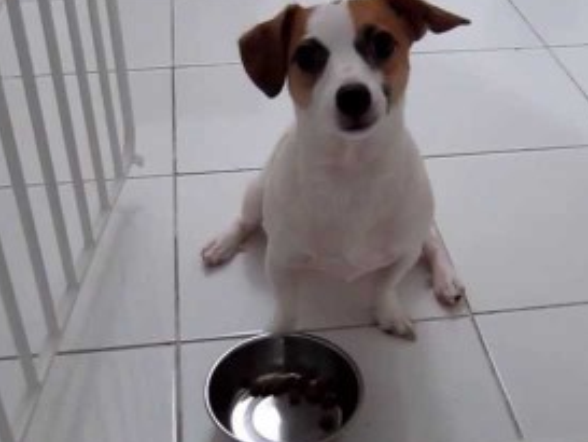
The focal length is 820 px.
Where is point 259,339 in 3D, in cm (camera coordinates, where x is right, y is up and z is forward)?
(-5, -16, 113)

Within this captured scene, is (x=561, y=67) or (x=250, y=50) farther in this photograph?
(x=561, y=67)

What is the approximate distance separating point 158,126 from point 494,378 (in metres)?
0.91

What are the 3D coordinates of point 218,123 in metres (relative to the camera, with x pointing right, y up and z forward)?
(-0.16, 0.20, 1.73)

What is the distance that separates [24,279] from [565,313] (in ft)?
2.84

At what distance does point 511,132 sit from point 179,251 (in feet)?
2.40

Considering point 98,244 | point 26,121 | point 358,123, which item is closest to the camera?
point 358,123

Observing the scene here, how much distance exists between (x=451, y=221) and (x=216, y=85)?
689 millimetres

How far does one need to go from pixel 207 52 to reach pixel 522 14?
2.73 ft

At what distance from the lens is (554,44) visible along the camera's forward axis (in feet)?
6.51

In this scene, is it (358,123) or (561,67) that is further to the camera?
(561,67)

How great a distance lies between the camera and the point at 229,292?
1310 millimetres

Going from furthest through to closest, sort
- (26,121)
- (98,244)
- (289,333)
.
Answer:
(26,121)
(98,244)
(289,333)

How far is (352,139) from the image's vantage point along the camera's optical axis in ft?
3.33

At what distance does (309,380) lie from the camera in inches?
43.6

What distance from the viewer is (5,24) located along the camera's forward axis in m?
2.15

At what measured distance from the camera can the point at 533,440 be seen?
977mm

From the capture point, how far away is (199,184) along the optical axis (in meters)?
1.56

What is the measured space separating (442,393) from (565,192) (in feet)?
1.81

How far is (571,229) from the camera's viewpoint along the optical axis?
141cm

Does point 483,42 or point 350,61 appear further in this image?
point 483,42

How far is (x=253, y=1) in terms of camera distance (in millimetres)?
2235

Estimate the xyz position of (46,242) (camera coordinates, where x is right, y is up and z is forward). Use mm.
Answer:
(-421, -37, 1408)
